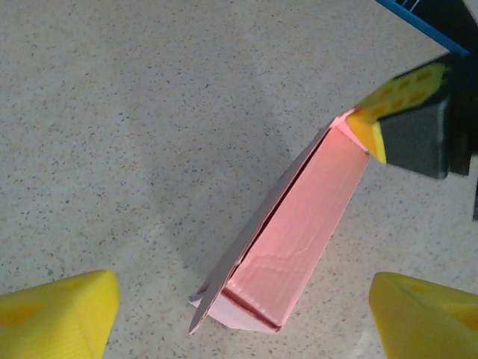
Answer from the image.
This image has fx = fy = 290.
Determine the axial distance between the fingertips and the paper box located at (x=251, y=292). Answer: ~4.6 cm
